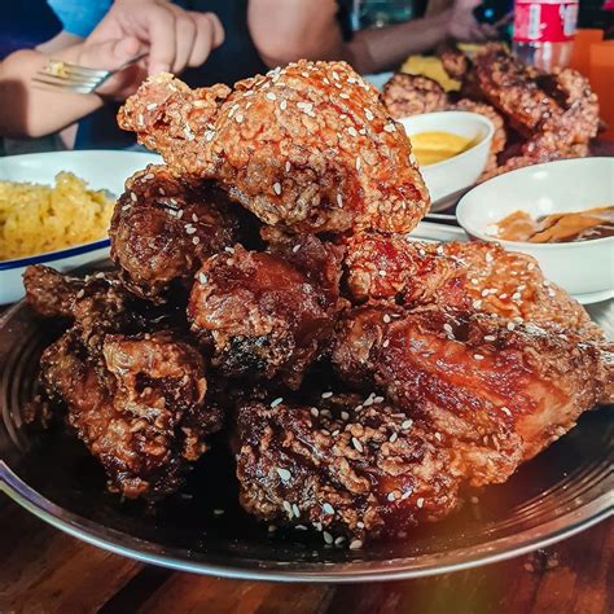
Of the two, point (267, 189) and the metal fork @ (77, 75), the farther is the metal fork @ (77, 75).
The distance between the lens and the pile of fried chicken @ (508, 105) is 728 millimetres.
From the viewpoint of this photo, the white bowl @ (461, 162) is 665 millimetres away.
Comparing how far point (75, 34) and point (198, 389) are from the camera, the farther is point (75, 34).
